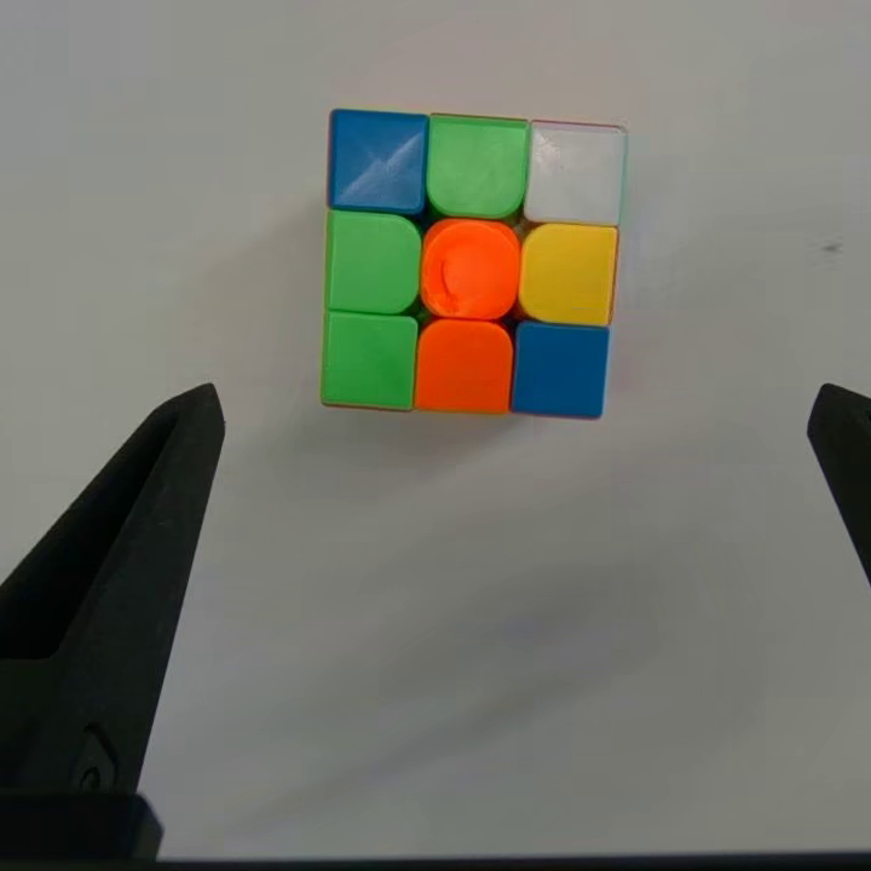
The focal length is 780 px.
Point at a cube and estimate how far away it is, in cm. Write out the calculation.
Location: (474, 201)
Endpoints: (463, 411), (478, 116)
Size in the image = sqrt((478 - 463)**2 + (411 - 116)**2) = 295 px
Physical size ~ 5.5 cm
Distance = focal length * physical size / size in the image = 780 * 5.5 / 295 = 14.5 cm
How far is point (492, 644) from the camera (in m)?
0.22
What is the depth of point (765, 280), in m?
0.21
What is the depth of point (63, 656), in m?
0.07
